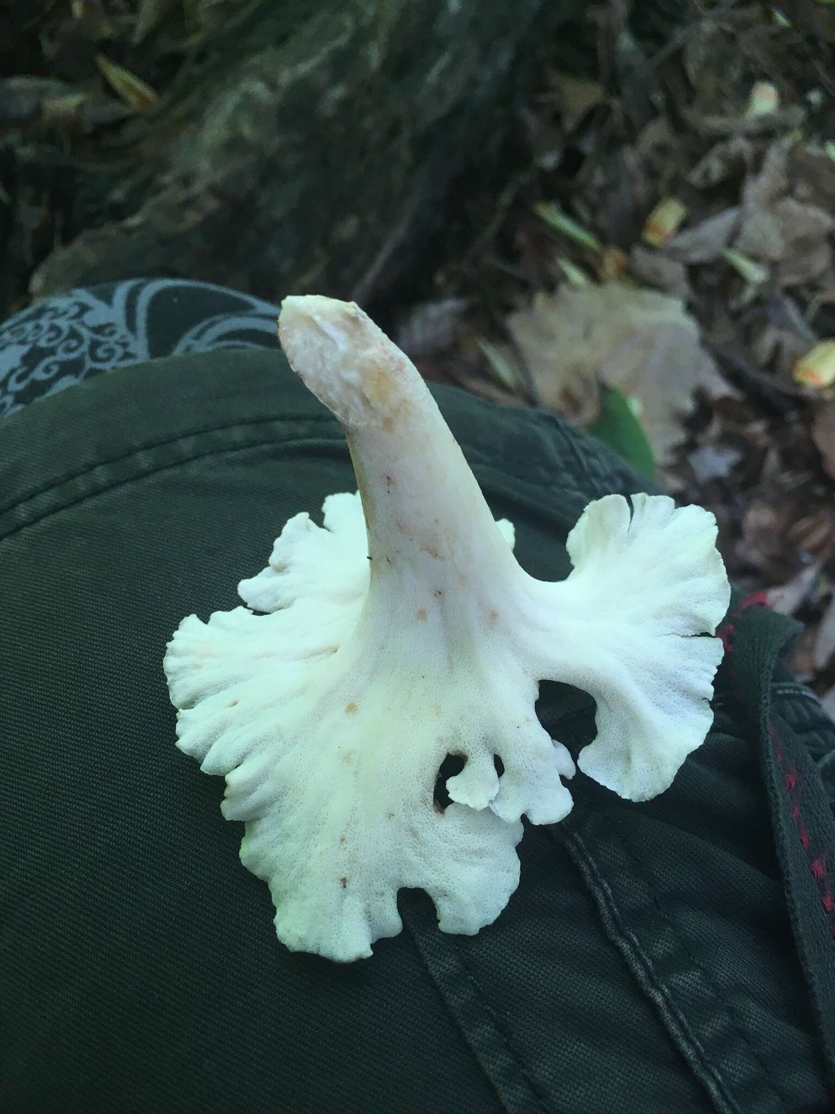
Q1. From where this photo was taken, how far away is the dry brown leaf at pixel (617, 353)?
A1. 49.6 cm

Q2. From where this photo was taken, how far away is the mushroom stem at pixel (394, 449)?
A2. 19.7 cm

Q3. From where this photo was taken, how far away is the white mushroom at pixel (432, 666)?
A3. 20.9 cm

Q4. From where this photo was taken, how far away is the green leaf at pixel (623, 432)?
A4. 44.8 cm

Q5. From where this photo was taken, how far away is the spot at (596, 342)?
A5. 50.2 cm

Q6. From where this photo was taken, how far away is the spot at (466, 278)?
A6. 52.4 cm

